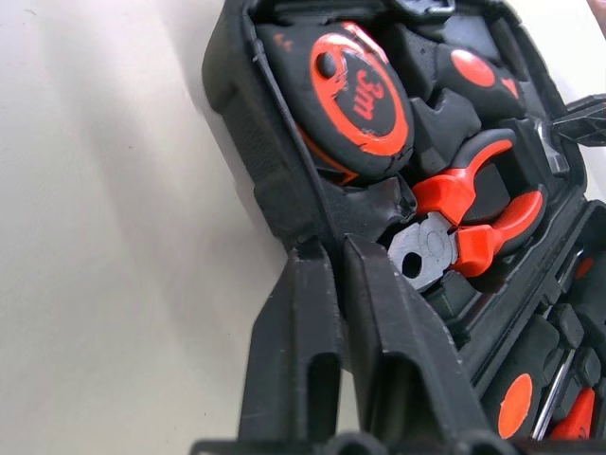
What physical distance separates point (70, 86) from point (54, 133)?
0.02m

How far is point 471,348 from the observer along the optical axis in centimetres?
12.6

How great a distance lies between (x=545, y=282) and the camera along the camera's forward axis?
0.16 m

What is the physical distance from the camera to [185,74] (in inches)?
4.96

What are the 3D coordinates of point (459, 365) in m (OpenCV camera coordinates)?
(0.027, 0.023, 0.063)

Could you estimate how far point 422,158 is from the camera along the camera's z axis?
0.15 metres

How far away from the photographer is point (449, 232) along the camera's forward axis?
14.2 cm

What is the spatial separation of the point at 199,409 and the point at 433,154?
12.1 cm

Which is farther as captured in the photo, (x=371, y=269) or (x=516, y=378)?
(x=516, y=378)

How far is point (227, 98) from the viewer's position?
115 mm

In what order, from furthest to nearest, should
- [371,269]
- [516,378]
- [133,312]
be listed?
[516,378]
[133,312]
[371,269]

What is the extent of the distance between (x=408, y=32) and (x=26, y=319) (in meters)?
0.17

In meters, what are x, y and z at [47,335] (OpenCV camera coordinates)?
(-0.060, 0.025, 0.088)

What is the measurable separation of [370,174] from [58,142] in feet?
0.30

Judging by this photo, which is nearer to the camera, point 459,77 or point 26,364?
point 26,364

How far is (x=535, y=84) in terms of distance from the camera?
0.726 feet

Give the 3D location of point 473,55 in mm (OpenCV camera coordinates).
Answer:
(86, -87, 185)

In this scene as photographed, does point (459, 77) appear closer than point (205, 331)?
No

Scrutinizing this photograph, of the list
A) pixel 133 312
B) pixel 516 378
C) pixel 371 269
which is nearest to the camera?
pixel 371 269

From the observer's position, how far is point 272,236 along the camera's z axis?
0.13m

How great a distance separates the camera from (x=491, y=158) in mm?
180

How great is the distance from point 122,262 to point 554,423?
175 mm

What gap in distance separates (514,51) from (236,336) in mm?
224
